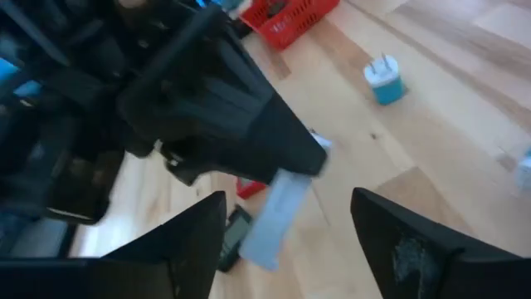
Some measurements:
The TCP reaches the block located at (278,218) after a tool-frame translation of 5 millimeters left, 16 millimeters down and 10 millimeters forward.
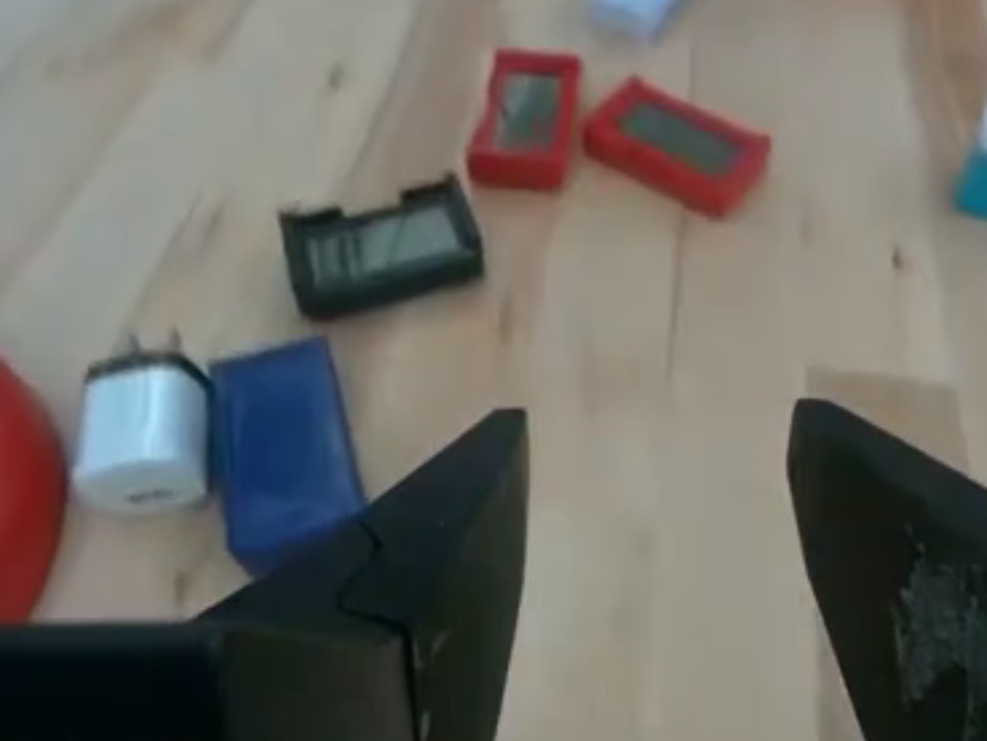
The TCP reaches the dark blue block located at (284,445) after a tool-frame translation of 93 millimeters left, 66 millimeters down and 109 millimeters forward.
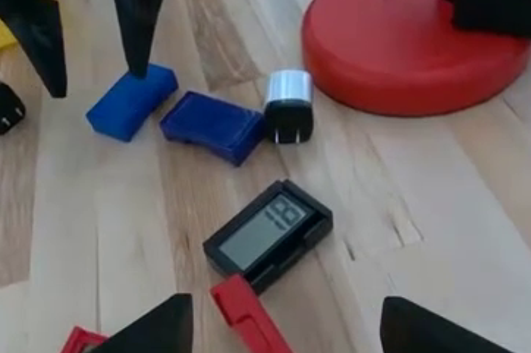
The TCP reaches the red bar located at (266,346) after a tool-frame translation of 2 millimeters left, 55 millimeters down and 70 millimeters forward.
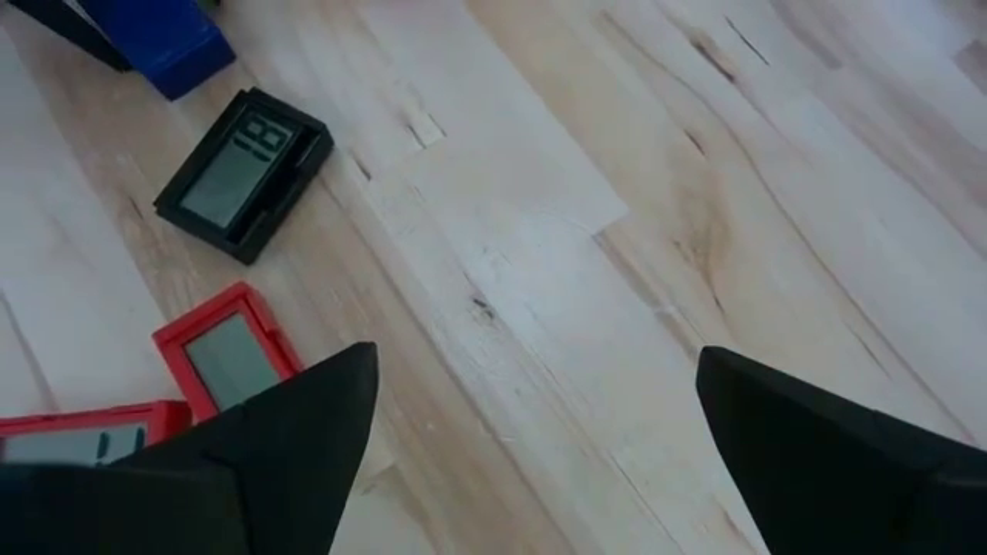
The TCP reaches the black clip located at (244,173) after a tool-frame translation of 106 millimeters left, 27 millimeters up and 97 millimeters forward.
